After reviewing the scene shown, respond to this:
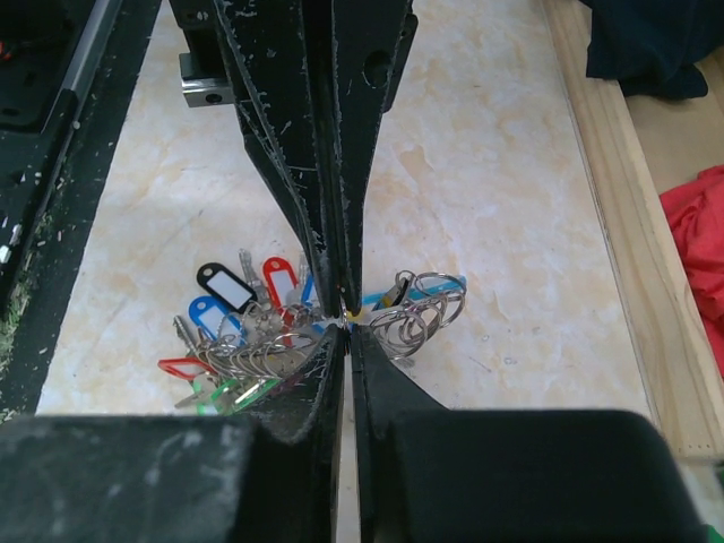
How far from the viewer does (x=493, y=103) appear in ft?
1.49

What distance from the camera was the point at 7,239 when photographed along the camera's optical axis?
28.8cm

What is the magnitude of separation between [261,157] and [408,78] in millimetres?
328

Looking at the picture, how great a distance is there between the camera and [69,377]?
0.868ft

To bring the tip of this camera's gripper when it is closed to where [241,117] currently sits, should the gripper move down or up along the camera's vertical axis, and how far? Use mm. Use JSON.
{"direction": "up", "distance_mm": 77}

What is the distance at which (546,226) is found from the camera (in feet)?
1.32

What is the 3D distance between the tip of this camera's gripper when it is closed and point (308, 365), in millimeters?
45

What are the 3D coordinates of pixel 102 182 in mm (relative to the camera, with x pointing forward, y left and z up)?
(336, 199, 71)

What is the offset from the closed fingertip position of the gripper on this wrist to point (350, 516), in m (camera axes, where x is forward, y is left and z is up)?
(0.119, 0.003, -0.127)

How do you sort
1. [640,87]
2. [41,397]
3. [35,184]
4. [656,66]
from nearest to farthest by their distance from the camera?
[41,397] → [35,184] → [656,66] → [640,87]

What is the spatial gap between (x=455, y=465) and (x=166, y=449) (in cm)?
2.1

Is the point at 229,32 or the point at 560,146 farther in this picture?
the point at 560,146

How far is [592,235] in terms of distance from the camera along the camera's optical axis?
0.41m

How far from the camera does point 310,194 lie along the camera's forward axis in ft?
0.42

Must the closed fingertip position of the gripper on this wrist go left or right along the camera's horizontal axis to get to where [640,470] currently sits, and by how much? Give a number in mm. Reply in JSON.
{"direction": "right", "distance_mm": 24}

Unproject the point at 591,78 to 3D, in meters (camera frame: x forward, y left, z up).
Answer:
(0.443, -0.231, 0.199)

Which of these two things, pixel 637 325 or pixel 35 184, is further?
pixel 637 325

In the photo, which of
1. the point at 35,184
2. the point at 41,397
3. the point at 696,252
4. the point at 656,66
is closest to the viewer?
the point at 41,397

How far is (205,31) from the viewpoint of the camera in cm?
14.3

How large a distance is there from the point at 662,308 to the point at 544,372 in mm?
107

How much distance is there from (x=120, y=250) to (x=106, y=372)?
3.33 inches

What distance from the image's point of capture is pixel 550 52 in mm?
516

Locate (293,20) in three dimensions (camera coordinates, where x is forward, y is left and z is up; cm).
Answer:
(10.2, 1.6, 5.9)

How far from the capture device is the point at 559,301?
0.37 metres

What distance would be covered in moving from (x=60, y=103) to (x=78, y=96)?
2.2cm

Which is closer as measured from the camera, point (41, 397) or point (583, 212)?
point (41, 397)

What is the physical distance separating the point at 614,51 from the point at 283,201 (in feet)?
1.30
